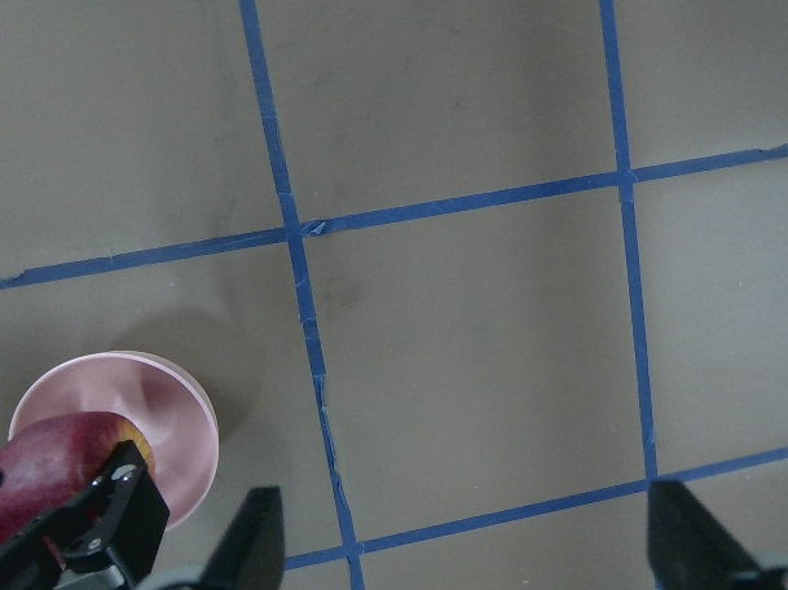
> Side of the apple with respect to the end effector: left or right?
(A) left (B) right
A
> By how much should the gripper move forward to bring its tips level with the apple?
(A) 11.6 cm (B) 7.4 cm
A
